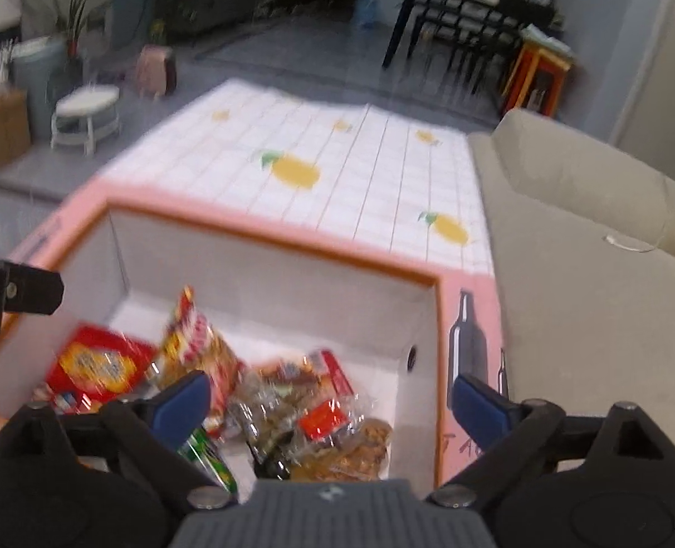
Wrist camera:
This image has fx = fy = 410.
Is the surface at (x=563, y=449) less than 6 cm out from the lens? No
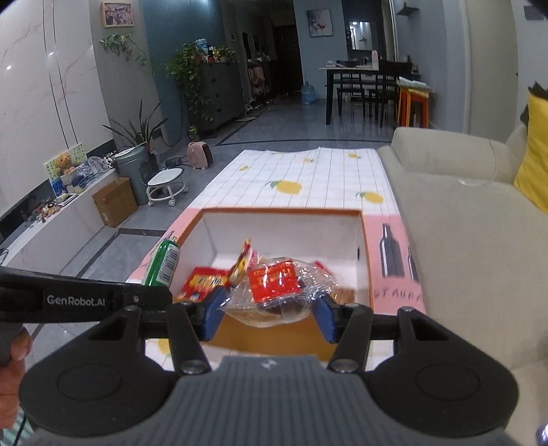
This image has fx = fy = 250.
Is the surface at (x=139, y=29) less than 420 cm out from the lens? Yes
